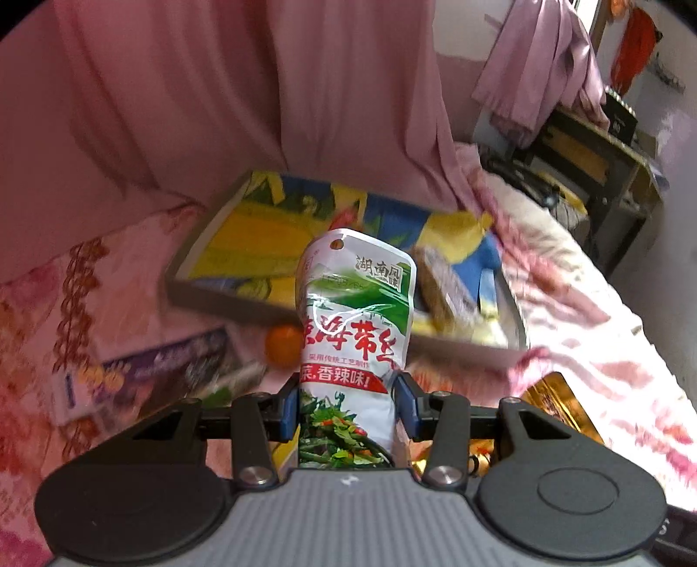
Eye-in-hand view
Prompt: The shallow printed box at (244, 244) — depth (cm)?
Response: 35.3 cm

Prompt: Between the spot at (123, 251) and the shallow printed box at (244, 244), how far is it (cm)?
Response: 14.2 cm

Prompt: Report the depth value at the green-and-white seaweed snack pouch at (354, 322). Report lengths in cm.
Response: 14.5 cm

